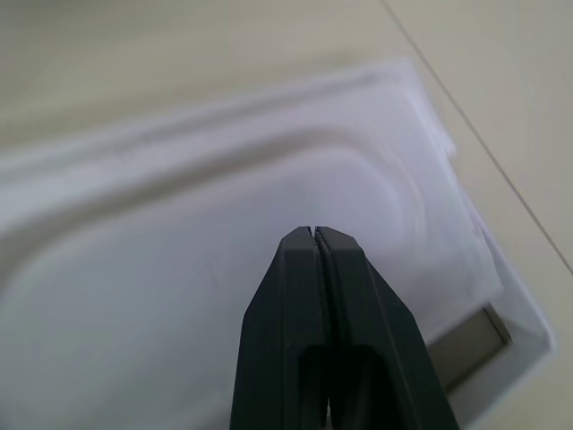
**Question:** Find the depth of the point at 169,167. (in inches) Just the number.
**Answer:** 4.0

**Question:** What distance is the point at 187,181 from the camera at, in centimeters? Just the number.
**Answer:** 10.2

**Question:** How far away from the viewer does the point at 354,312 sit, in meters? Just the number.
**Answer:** 0.062

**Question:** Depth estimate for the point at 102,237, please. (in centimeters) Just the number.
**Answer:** 9.3

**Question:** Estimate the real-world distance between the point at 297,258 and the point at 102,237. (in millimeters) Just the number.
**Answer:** 55

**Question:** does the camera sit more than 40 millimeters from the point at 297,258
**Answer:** yes

